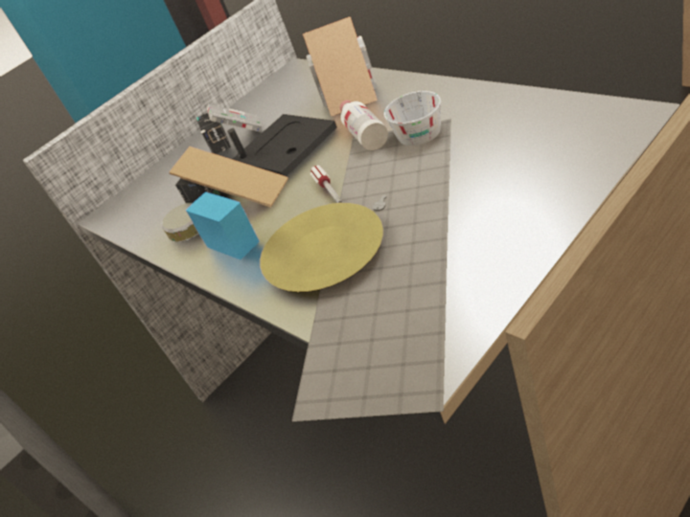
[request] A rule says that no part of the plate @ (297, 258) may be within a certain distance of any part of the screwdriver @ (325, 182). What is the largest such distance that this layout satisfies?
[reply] 0.9 centimetres
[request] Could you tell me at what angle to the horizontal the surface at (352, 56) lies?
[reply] 62 deg
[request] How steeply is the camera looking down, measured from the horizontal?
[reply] 39 deg
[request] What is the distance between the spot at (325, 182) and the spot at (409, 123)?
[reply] 19.5 centimetres
